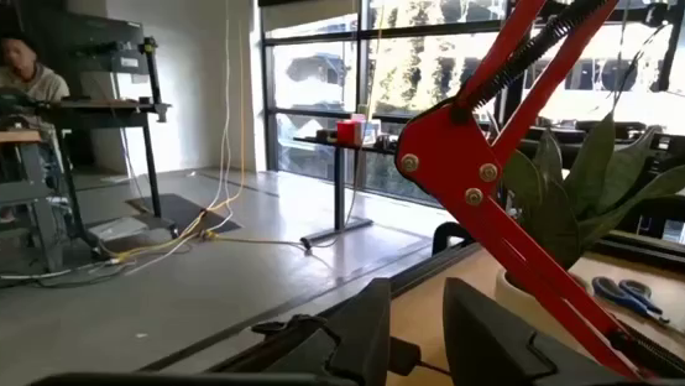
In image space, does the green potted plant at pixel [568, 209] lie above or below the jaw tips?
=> In the photo, the green potted plant at pixel [568, 209] is above the jaw tips.
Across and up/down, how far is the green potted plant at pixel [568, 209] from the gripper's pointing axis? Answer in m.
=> To center the green potted plant at pixel [568, 209] on the tool axis, the gripper moves 0.154 m right and 0.050 m down.
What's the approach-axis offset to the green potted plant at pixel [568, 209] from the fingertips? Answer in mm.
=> The green potted plant at pixel [568, 209] lies ahead of the gripper tips, along the gripper axis, by 240 mm.
